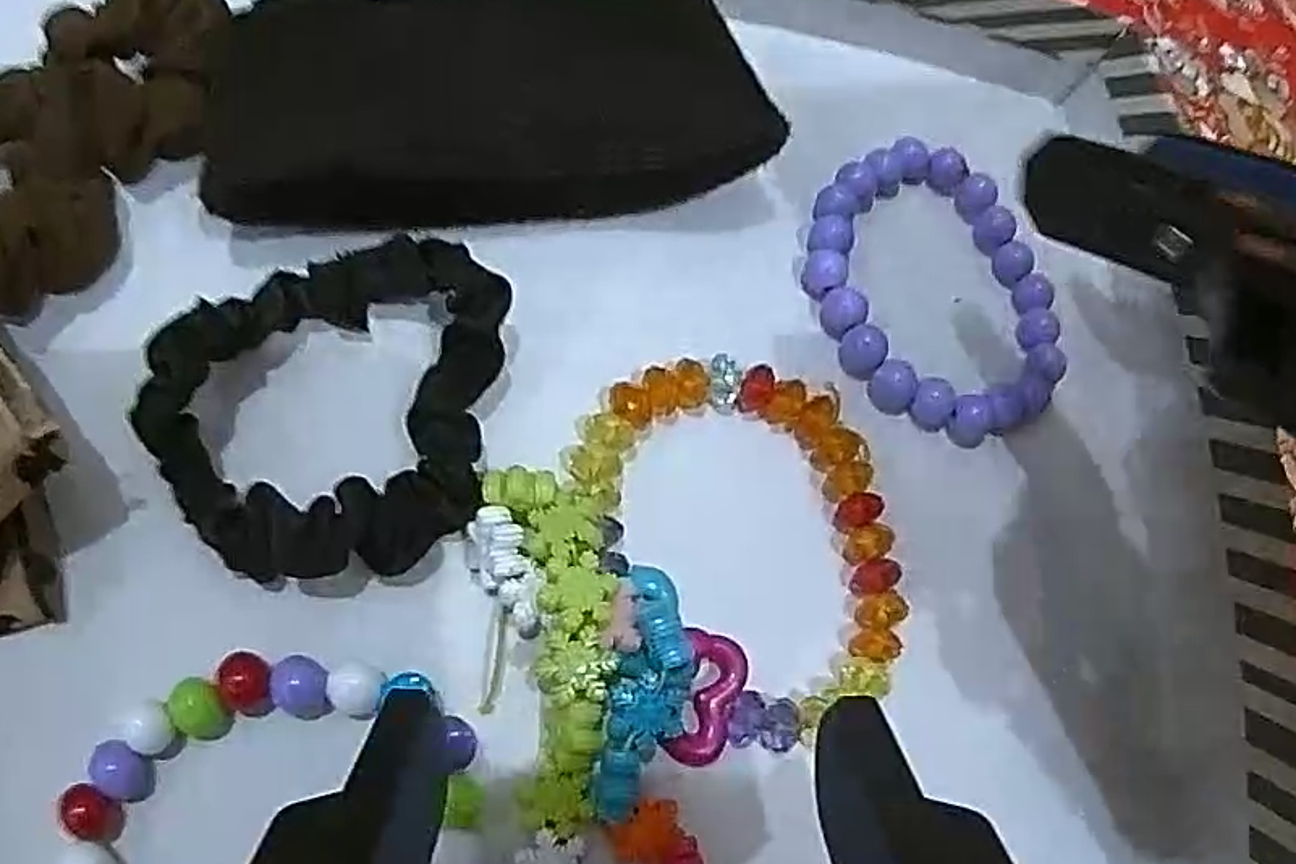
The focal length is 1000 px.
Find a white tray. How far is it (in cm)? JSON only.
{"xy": [1102, 681], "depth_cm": 19.0}
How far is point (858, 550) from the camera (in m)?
0.184
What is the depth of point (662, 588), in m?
0.168
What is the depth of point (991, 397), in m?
0.200
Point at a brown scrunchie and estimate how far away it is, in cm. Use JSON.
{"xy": [76, 127], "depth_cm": 15.9}
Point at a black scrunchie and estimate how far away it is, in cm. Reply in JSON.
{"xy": [400, 520], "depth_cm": 16.2}
